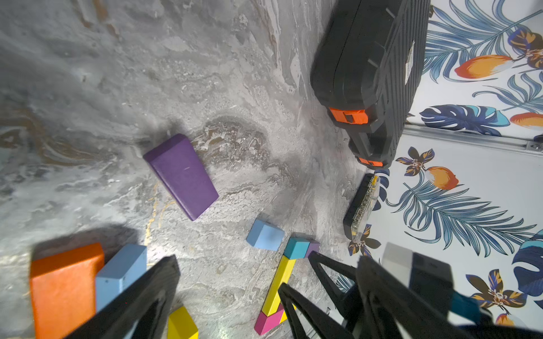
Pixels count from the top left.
(1) What distance lies between the loose purple block at (181, 176) and the tips of the gripper? No need to be exact. Don't use digits.
Solution: Eight centimetres
